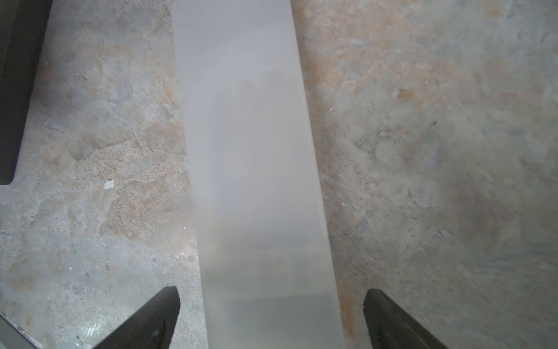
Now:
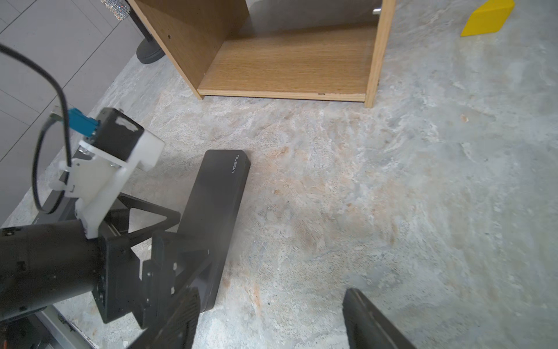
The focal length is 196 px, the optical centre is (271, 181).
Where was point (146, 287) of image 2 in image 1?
out of view
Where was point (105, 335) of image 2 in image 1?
[49, 329]
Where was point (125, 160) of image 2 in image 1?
moved
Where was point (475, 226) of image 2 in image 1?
out of view
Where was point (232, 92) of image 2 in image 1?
out of view
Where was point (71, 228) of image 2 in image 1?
moved
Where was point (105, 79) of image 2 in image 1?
out of view
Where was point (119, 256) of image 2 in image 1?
moved
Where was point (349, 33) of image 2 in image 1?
out of view
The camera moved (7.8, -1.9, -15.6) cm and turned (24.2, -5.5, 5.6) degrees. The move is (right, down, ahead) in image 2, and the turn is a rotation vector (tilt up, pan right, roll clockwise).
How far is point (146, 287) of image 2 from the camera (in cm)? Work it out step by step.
Same point in image 1: out of view, so can't triangulate
Estimated depth ≈ 16.5 cm
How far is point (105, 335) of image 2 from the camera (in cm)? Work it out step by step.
Same point in image 1: (49, 329)
Lens distortion: small, but non-square pixels can throw off triangulation
Estimated depth ≈ 26.1 cm
